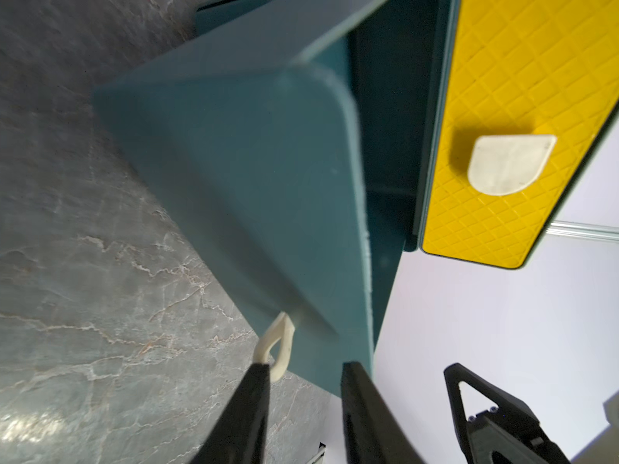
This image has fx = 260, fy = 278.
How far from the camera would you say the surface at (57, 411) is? 5.0 in
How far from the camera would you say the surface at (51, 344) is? 4.7 in
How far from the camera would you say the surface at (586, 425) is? 24.9 in
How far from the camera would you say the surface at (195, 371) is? 8.4 in
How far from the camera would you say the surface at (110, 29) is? 4.9 in
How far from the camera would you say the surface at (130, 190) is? 5.7 in
